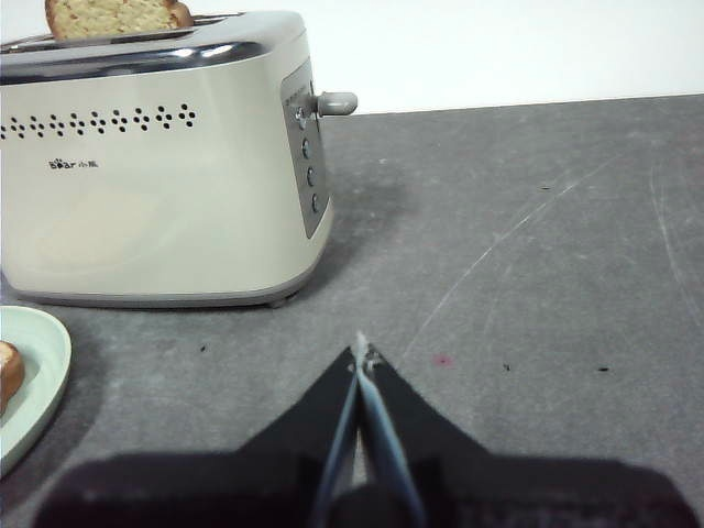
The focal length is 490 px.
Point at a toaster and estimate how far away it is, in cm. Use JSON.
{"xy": [165, 184], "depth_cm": 30.5}
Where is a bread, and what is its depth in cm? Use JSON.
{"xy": [74, 19], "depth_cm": 35.1}
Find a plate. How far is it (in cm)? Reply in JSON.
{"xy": [37, 334], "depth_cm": 33.7}
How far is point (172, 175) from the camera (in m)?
0.30
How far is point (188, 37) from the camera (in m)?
0.29
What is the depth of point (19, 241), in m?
0.35
